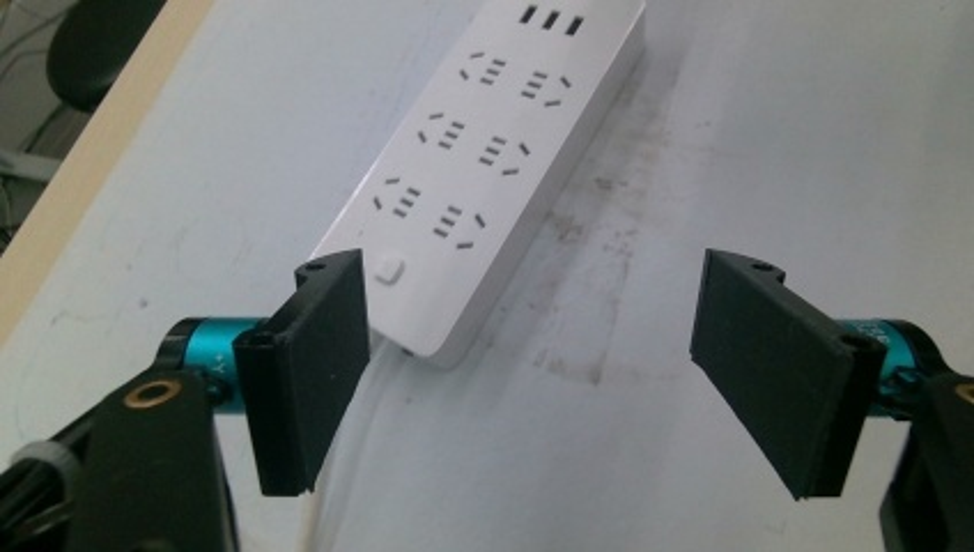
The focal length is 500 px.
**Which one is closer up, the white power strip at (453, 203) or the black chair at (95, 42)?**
the white power strip

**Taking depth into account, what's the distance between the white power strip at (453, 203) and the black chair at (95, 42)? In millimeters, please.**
938 millimetres

